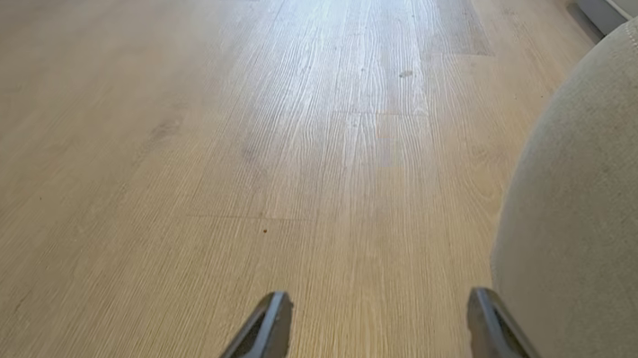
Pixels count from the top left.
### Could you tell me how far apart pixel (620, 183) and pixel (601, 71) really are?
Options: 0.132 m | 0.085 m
0.085 m

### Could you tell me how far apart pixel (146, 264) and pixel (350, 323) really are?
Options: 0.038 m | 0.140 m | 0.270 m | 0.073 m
0.270 m

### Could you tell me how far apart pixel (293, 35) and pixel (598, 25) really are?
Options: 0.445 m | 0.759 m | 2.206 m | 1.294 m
0.759 m

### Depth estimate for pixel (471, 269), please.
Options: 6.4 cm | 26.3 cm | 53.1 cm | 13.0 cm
53.1 cm

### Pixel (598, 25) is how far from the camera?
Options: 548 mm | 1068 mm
1068 mm

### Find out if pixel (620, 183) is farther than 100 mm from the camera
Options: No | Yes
Yes

